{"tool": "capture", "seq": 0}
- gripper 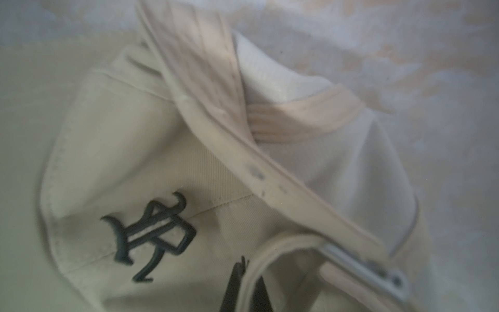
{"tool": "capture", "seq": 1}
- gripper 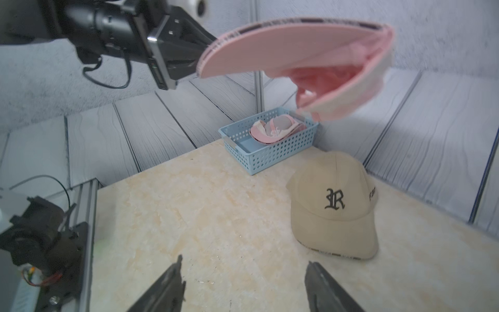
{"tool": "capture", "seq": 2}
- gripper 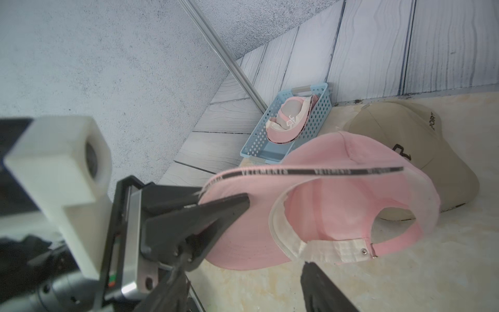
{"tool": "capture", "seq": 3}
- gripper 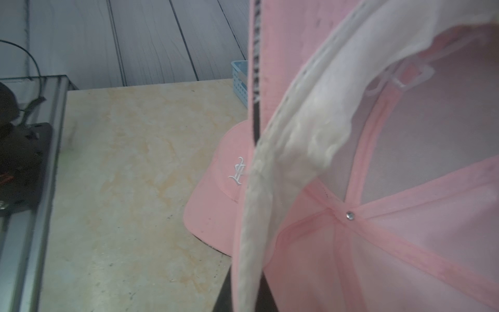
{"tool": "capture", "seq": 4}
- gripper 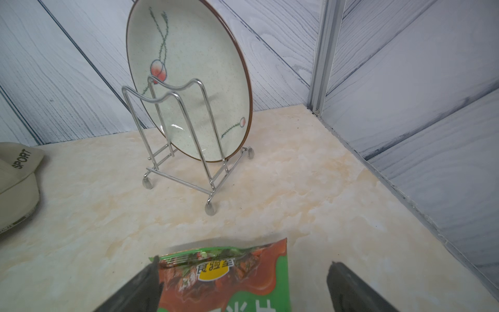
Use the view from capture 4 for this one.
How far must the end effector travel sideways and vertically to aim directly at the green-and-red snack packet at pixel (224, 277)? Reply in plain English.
Roughly 0.016 m to the left and 0.037 m down.
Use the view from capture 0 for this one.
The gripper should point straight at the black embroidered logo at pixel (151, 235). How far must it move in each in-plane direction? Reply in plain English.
That's 0.060 m to the left and 0.003 m up.
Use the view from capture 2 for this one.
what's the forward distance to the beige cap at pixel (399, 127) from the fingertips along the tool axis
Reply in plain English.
Around 0.252 m forward.
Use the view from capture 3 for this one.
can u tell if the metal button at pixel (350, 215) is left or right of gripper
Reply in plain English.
It's right for the metal button at pixel (350, 215).
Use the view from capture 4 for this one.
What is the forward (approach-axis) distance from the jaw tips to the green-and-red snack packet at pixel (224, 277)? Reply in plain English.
0.018 m ahead.
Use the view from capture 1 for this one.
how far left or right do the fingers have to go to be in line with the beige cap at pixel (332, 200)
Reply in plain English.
0.176 m to the right, more or less.
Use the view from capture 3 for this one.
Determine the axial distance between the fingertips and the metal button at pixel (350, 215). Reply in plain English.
About 0.083 m.
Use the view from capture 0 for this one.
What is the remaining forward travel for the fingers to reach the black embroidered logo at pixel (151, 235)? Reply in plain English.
0.017 m in the pointing direction.
